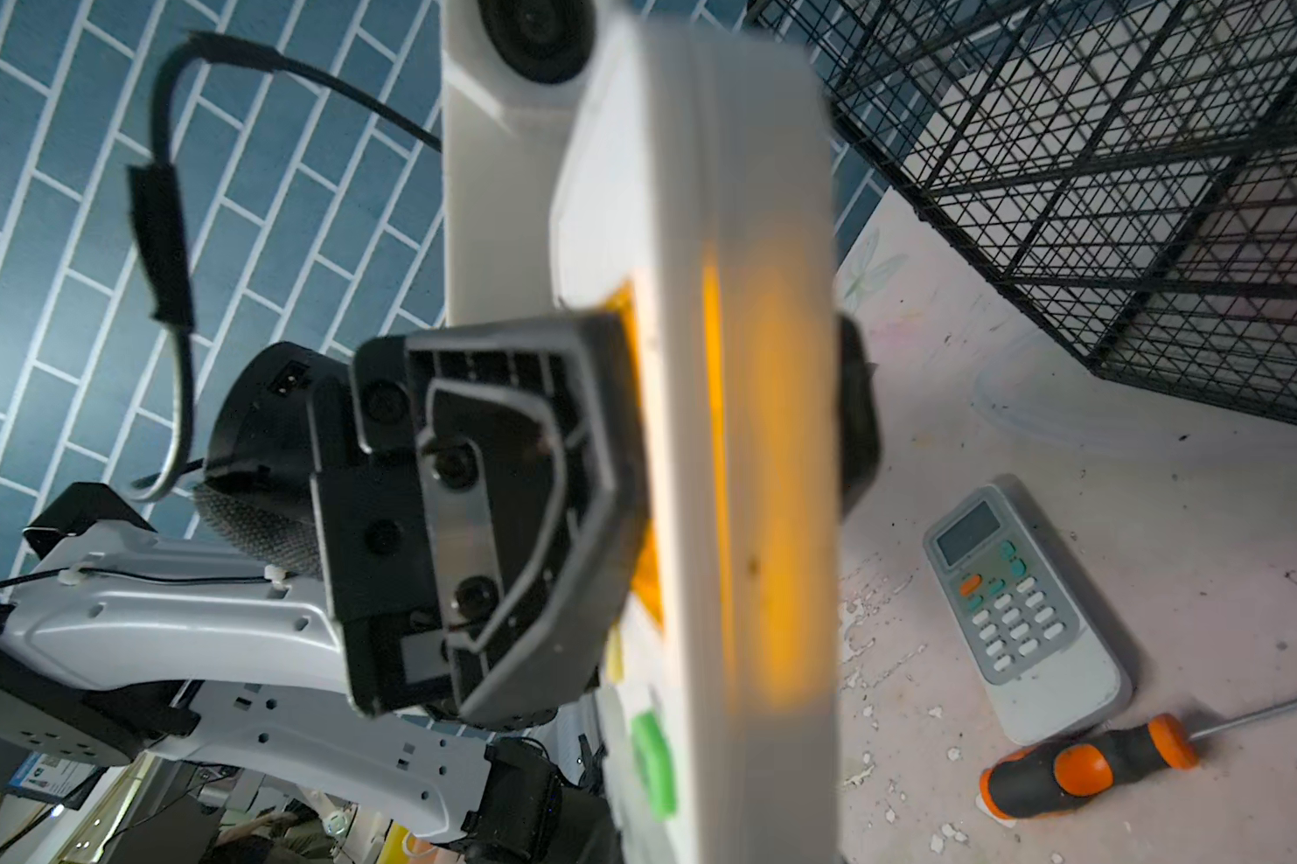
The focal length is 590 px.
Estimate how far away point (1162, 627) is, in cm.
25.1
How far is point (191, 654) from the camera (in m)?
0.257
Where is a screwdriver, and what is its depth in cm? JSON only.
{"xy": [1060, 773], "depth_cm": 23.8}
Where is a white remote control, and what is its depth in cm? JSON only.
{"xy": [1054, 678], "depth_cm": 26.5}
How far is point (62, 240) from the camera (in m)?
0.532
